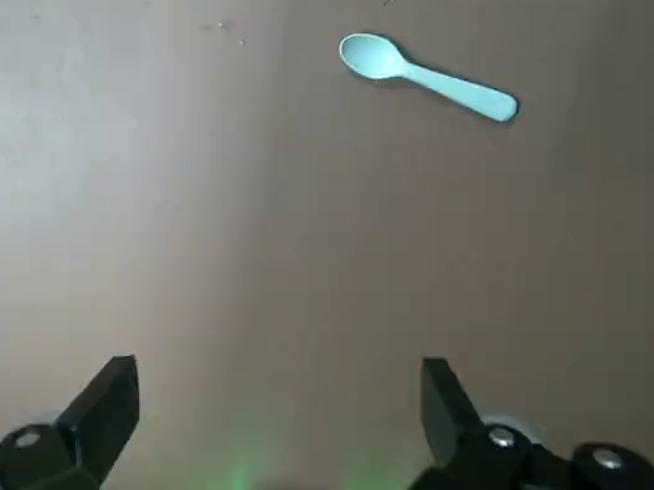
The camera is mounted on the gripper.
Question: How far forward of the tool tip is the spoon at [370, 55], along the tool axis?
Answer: 10.2 in

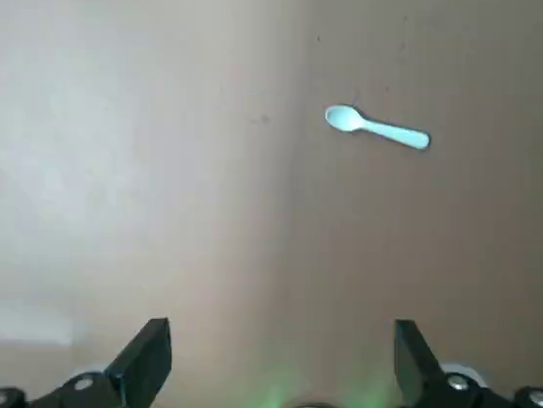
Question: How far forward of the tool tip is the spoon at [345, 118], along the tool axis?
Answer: 16.3 in

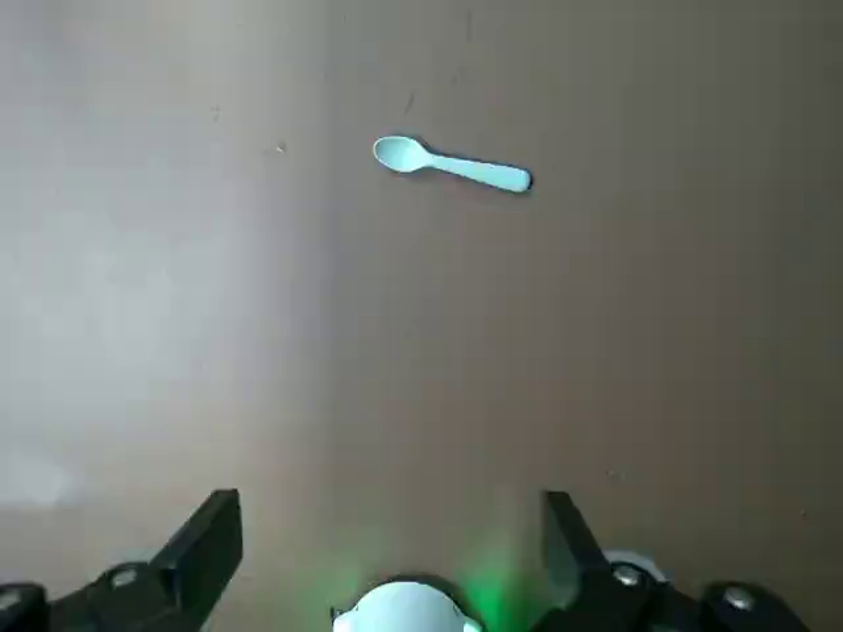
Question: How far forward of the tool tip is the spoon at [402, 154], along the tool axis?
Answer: 14.8 in

